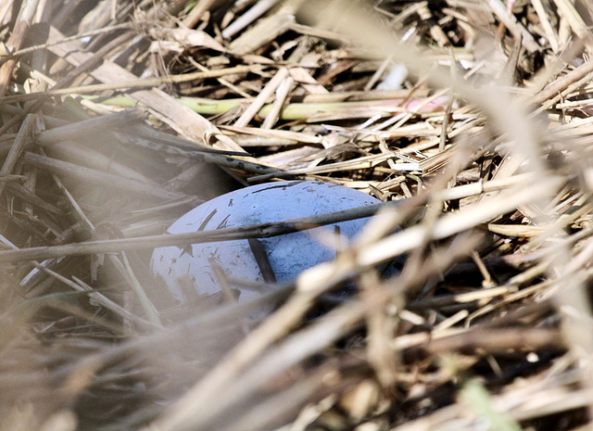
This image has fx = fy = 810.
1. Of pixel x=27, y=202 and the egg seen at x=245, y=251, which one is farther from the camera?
Pixel x=27, y=202
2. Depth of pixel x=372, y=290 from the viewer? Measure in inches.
9.6 inches
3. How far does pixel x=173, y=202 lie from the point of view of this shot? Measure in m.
0.410 meters
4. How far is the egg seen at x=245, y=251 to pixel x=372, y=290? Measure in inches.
3.8 inches
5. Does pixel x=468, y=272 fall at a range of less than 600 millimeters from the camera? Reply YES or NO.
YES
